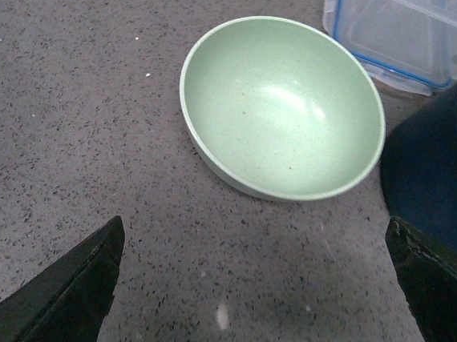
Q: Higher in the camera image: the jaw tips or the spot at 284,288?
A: The jaw tips.
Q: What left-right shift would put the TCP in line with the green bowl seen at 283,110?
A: 4.0 centimetres right.
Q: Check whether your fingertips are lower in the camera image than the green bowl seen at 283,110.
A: Yes.
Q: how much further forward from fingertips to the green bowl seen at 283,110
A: 16.8 centimetres.
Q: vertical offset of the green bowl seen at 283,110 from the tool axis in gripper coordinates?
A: 3.0 centimetres down.
